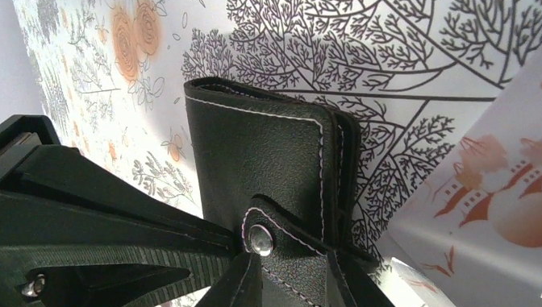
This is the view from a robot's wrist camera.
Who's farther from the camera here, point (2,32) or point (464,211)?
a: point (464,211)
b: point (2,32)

b: point (2,32)

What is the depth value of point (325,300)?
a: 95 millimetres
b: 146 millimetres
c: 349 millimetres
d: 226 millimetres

a: 95 millimetres

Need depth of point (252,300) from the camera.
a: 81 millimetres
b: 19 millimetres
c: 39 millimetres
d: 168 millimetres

a: 81 millimetres

